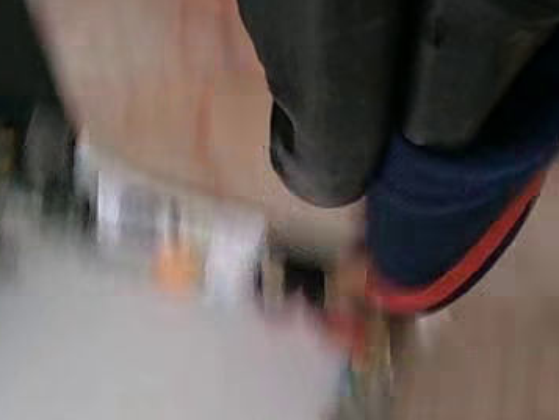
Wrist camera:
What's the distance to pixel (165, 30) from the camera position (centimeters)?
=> 47.3
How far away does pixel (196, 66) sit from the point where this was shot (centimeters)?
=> 50.6
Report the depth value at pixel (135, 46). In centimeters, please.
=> 50.6
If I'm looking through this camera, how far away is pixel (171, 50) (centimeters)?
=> 49.6
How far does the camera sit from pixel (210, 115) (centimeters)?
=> 57.7
